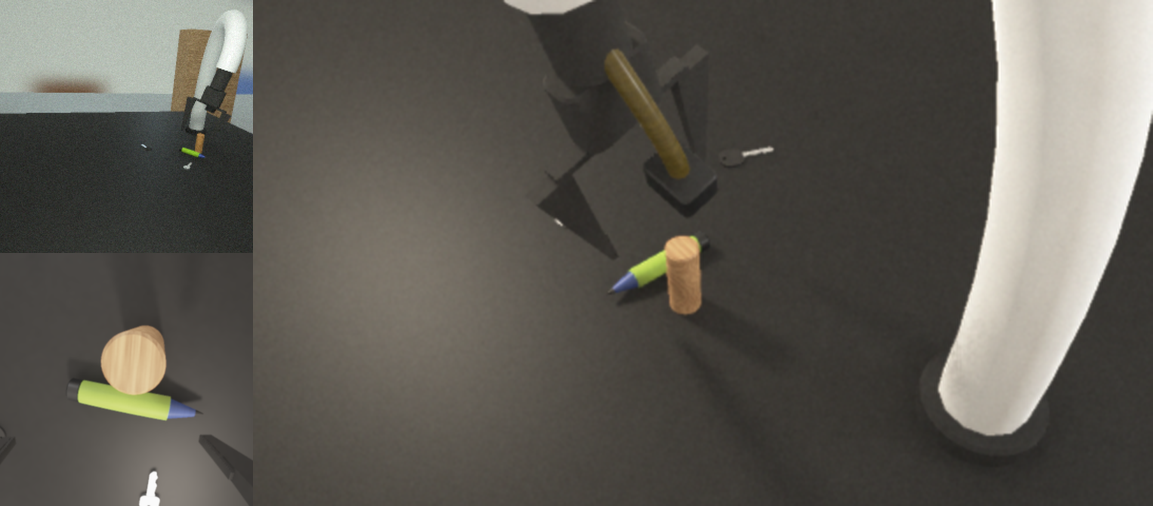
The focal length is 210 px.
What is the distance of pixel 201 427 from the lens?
0.16 metres

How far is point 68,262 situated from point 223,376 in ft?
0.47

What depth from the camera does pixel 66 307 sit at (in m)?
0.15

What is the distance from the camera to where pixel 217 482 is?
17.2cm

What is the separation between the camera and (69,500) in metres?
0.21

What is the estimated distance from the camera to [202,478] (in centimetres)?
17.3

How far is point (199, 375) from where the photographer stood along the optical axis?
14.9 centimetres

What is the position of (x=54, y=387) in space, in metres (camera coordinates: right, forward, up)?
(-0.060, 0.171, -0.007)

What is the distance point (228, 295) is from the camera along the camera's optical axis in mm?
130

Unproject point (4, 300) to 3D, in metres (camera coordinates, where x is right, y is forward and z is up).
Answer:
(-0.107, 0.157, 0.070)

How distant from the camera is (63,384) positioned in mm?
169

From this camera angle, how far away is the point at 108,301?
5.70 inches

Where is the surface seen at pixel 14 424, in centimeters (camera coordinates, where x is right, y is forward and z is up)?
(-11.2, 19.2, -4.8)
